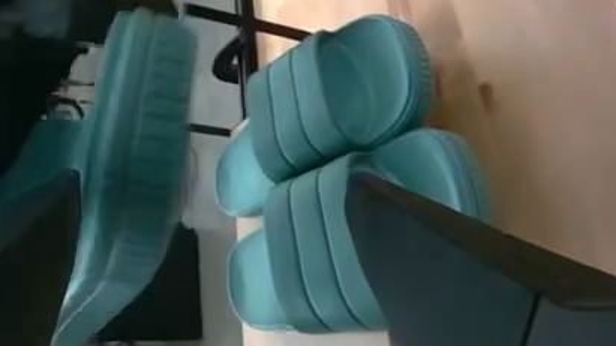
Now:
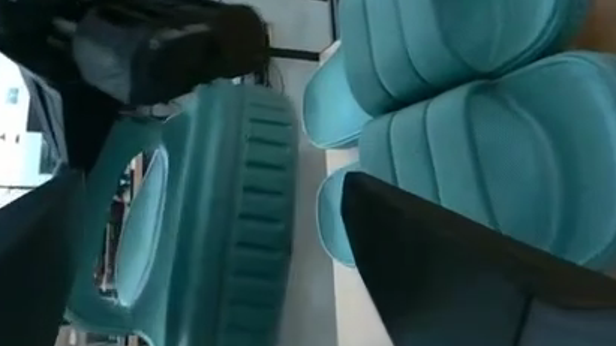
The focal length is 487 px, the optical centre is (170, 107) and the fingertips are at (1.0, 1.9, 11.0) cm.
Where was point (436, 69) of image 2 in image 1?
[326, 141]
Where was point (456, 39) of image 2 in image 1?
[340, 117]
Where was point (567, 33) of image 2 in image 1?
[419, 115]
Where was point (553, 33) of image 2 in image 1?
[409, 114]
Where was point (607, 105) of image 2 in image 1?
[447, 169]
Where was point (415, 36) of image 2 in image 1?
[309, 114]
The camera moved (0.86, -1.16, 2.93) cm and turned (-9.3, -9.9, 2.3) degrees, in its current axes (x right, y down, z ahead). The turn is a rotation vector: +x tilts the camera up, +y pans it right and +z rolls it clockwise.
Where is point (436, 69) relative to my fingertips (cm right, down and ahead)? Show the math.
Same point in image 1: (326, 141)
Lens distortion: small
Corrected for the turn = (326, 141) rotated by (9.3, 9.9, -2.3) degrees = (426, 53)
Parallax in y = 53 - 69 = -16 px
Pixels from centre = 53 - 107 = -54 px
Depth = (focal length * move down - pixels from centre * move ahead) / parallax = (487 * (-1.16) - (-54) * 2.93) / (-16) = (-564.92 - (-158.22)) / (-16) = -406.7 / (-16) = 25.4 cm
Right of the camera = (x - centre x) * depth / focal length = (436 - 170) * 25.4 / 487 = 13.9 cm
Down from the camera = (y - centre y) * depth / focal length = (69 - 107) * 25.4 / 487 = -2.0 cm
From the fingertips = (right, down, depth) - fingertips = (13.9, -2.0, 25.4) - (1.0, 1.9, 11.0) = (12.9, -3.9, 14.4) cm
If I closed now, would that point be between the fingertips? no
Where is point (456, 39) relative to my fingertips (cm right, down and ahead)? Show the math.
Same point in image 1: (340, 117)
Lens distortion: small, but the shift is too small to rely on once the turn is undone
Estimated depth ~ 25.7 cm
Right of the camera = (x - centre x) * depth / focal length = (456 - 170) * 25.7 / 487 = 15.1 cm
Down from the camera = (y - centre y) * depth / focal length = (39 - 107) * 25.7 / 487 = -3.6 cm
From the fingertips = (right, down, depth) - fingertips = (15.1, -3.6, 25.7) - (1.0, 1.9, 11.0) = (14.1, -5.5, 14.7) cm
If I closed now, would that point be between the fingertips? no
